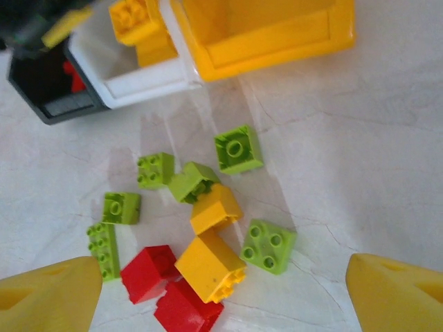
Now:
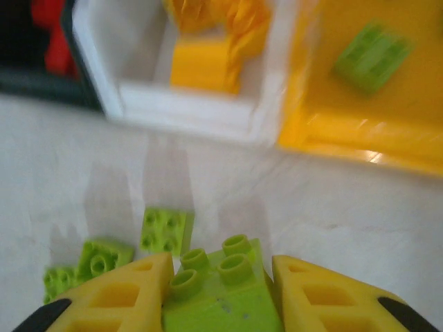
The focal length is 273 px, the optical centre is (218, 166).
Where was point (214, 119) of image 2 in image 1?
[160, 78]
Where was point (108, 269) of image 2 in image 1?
[120, 207]
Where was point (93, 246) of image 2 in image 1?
[110, 196]
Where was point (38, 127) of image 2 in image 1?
[77, 140]
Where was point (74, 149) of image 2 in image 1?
[98, 145]
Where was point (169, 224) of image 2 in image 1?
[152, 162]
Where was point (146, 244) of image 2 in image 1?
[139, 180]
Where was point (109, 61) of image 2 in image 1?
[98, 69]
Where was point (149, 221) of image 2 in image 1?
[139, 166]
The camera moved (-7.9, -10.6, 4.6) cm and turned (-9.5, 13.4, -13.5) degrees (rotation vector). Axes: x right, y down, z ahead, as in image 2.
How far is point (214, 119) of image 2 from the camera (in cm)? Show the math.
In image 1: (160, 78)
Lens distortion: small
With the camera's turn undone = (160, 78) rotated by (9.5, -13.4, 13.5) degrees = (114, -6)
Disparity in y = -6 - 119 = -125 px
Pixels from centre = -6 - 166 = -172 px
Depth = (focal length * move down - pixels from centre * move ahead) / disparity = (273 * (-10.6) - (-172) * 4.6) / (-125) = (-2893.8 - (-791.2)) / (-125) = -2102.6 / (-125) = 16.8 cm
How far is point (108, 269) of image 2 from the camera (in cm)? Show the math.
In image 1: (120, 207)
Lens distortion: small
With the camera's turn undone = (120, 207) rotated by (9.5, -13.4, 13.5) degrees = (38, 129)
Disparity in y = 129 - 269 = -140 px
Pixels from centre = 129 - 166 = -37 px
Depth = (focal length * move down - pixels from centre * move ahead) / disparity = (273 * (-10.6) - (-37) * 4.6) / (-140) = (-2893.8 - (-170.2)) / (-140) = -2723.6 / (-140) = 19.5 cm
